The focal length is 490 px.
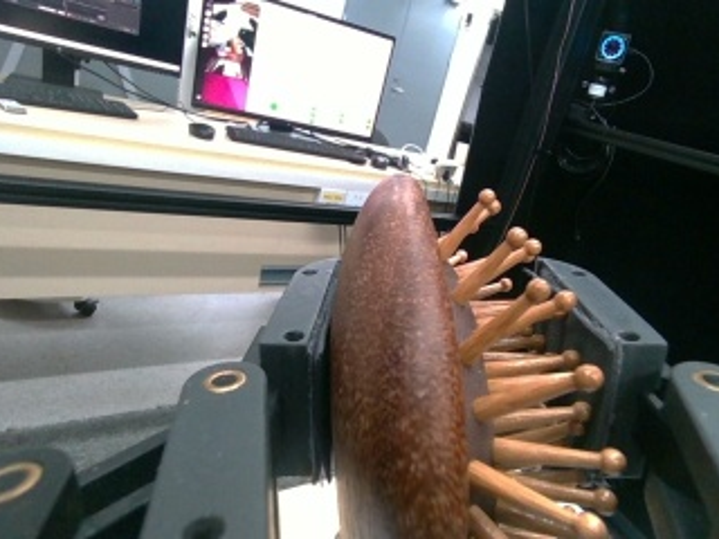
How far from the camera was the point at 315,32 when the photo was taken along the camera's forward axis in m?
1.545

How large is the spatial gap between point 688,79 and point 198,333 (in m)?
1.662

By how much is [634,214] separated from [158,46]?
1406 mm

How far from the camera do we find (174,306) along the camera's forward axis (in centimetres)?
192.0

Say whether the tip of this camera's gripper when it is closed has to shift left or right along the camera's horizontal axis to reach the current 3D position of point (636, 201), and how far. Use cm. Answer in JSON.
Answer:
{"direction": "right", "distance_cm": 70.4}

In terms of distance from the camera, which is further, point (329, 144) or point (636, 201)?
point (329, 144)

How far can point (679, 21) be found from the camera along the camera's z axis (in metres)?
1.091

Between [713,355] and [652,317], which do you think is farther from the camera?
[652,317]

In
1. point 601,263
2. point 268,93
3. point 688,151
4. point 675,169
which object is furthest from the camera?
point 268,93

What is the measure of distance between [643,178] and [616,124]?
0.168 m

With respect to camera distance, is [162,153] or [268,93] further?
[268,93]

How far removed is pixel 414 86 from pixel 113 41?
3557mm

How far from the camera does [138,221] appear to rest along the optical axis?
4.091 ft

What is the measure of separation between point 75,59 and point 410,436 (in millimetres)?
1701

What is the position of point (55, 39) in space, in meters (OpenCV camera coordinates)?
(-0.803, -0.610, 1.333)

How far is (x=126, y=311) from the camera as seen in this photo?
1.818 meters

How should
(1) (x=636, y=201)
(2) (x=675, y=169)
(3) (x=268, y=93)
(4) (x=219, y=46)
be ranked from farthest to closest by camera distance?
(3) (x=268, y=93), (4) (x=219, y=46), (1) (x=636, y=201), (2) (x=675, y=169)

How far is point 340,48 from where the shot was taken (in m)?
1.597

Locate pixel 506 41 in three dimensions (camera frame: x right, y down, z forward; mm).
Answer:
(367, -568, 1188)

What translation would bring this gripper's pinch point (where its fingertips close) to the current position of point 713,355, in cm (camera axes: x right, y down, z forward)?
(80.6, 19.4, 96.4)

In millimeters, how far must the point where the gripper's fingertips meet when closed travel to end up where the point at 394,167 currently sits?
1587

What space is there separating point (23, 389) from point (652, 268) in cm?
169.5

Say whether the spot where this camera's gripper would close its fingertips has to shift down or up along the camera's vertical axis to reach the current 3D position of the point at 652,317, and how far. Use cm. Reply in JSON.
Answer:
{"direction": "down", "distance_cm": 11.6}

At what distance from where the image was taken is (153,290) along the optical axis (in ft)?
4.467

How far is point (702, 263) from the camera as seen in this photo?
3.558ft

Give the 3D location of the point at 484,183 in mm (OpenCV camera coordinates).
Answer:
(351, -243, 1349)

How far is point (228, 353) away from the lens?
1.720 meters
